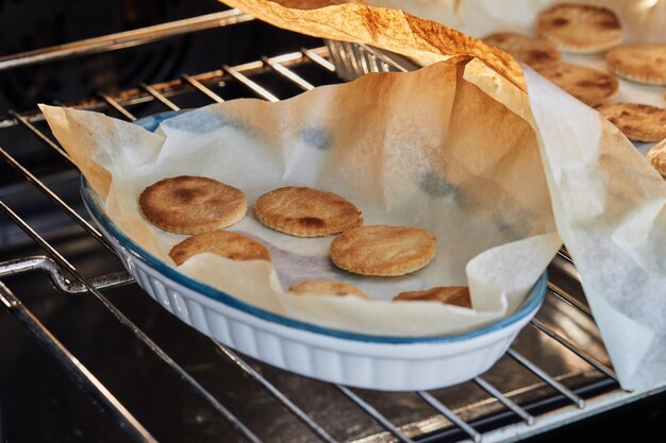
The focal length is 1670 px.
**how far between the golden brown pastry disc seen at (x=383, y=250) and the baking dish seen at (x=314, y=339)
(Unit: m) Just the number.**
0.141

**what length is the golden brown pastry disc seen at (x=383, y=250)
(Unit: m) Just the number.**
0.063

